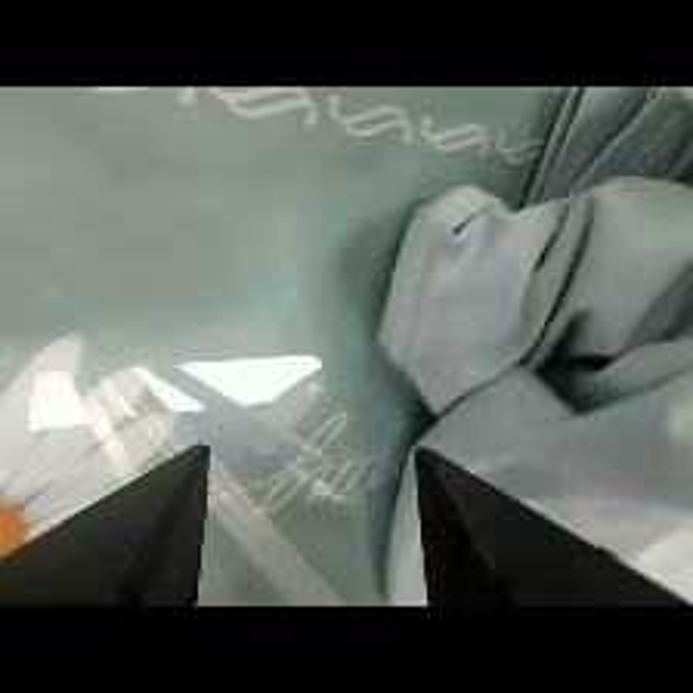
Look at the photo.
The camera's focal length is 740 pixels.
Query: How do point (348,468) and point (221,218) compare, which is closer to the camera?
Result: Point (221,218)
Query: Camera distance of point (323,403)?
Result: 24.1 cm
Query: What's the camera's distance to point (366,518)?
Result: 28.7 cm
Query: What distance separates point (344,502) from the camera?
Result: 27.3 cm
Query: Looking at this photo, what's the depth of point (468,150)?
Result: 23.1 cm
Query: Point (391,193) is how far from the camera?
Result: 21.8 cm
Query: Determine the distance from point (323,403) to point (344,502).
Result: 5.0 cm
